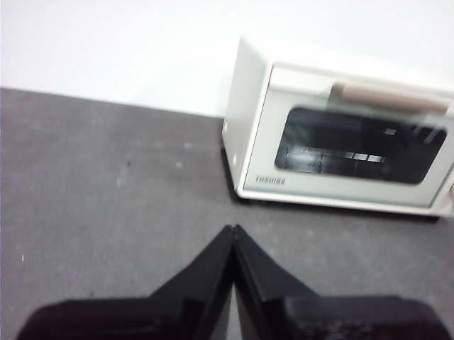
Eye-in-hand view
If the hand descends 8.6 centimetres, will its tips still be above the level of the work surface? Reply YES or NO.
YES
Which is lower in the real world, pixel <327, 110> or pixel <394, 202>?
pixel <394, 202>
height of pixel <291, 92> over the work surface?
17.2 centimetres
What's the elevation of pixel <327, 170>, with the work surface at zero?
7.6 centimetres
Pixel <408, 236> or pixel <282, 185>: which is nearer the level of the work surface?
pixel <408, 236>
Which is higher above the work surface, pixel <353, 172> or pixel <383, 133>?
pixel <383, 133>
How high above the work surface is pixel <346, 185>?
5.8 centimetres
